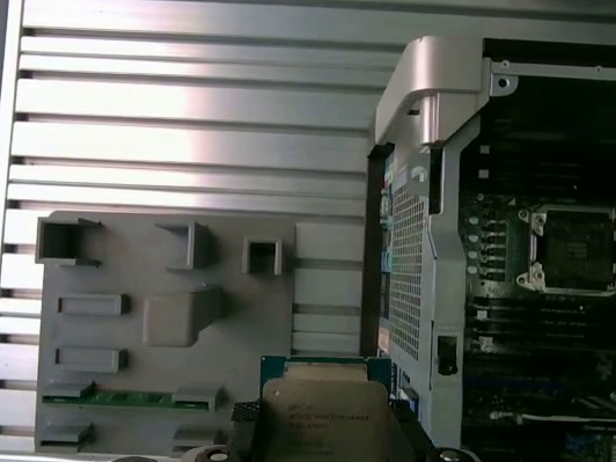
Input: Which of point (61, 438) and point (22, 2) is at the front, depth-wise?
Output: point (61, 438)
Input: Say whether point (95, 453) is located less than 78 centimeters from the camera that shot this.
Output: yep
Input: Work out how far point (73, 368) is from the camera's viewpoint. [centimeters]
Output: 37.6 centimeters
Input: Give an estimate of the distance between point (61, 438) and point (122, 247). [centimeters]
Output: 16.2 centimeters
Input: Which is at a greater distance from the camera, point (396, 363) or point (83, 271)?
Output: point (83, 271)
Input: Kindly provide the distance between point (83, 271) and point (22, 2). [centimeters]
Output: 25.8 centimeters
Input: Tell me how far into the scene point (122, 247) sits, measured from the camera. [centimeters]
Output: 39.6 centimeters
